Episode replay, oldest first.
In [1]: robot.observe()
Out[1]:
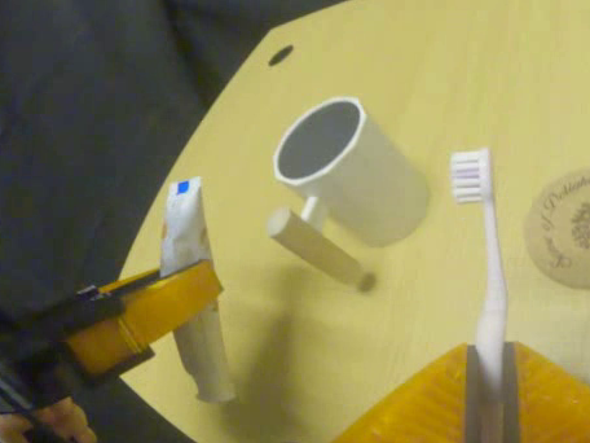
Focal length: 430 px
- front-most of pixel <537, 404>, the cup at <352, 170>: Pixel <537, 404>.
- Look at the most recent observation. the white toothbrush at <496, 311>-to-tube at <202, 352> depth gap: 12.9 centimeters.
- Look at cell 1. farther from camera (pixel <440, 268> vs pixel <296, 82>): Pixel <296, 82>.
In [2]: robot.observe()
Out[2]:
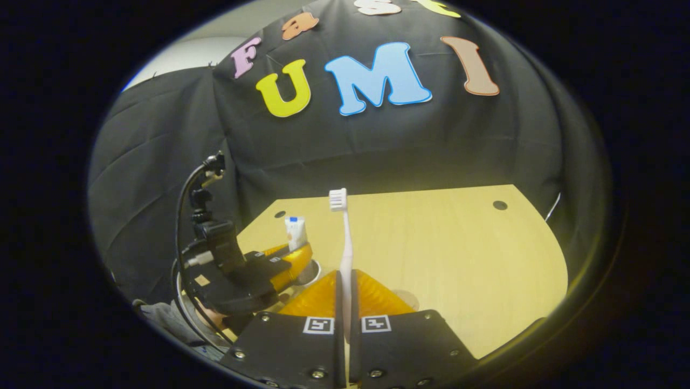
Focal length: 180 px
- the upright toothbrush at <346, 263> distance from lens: 14.3 centimeters.
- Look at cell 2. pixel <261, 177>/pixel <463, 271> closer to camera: Pixel <463, 271>.
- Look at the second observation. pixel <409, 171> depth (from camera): 63.1 centimeters.
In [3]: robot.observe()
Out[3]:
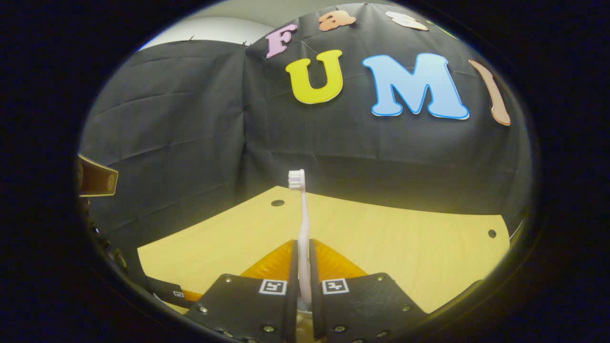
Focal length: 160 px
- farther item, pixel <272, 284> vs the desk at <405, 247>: The desk at <405, 247>.
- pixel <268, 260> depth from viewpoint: 9.9 centimeters.
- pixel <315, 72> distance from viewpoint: 56.4 centimeters.
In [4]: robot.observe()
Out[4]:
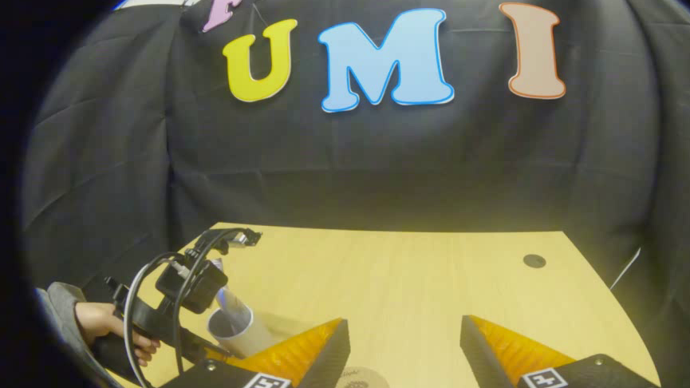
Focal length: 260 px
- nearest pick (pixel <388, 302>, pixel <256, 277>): Pixel <388, 302>.
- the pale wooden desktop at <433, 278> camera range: 45.4 centimeters.
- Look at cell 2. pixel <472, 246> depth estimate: 31.6 centimeters.
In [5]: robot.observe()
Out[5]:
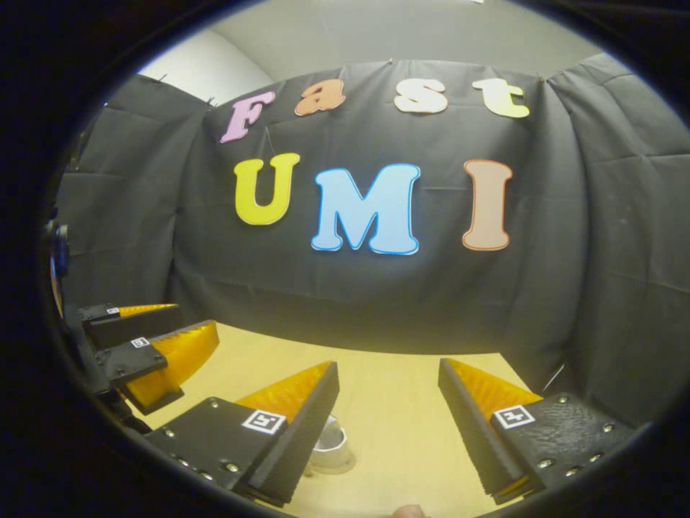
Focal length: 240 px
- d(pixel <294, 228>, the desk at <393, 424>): 73.4 centimeters.
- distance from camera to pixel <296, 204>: 80.0 centimeters.
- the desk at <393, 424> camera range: 34.5 centimeters.
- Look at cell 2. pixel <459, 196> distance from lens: 52.1 centimeters.
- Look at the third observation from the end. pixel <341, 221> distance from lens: 44.9 centimeters.
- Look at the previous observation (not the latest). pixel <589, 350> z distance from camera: 16.6 centimeters.
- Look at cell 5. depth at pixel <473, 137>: 55.0 centimeters.
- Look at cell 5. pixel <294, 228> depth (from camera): 80.8 centimeters.
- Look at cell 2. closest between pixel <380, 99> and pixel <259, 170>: Pixel <380, 99>.
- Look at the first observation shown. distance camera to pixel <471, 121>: 32.2 centimeters.
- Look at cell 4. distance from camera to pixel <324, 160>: 75.5 centimeters.
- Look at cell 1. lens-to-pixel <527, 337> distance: 20.2 centimeters.
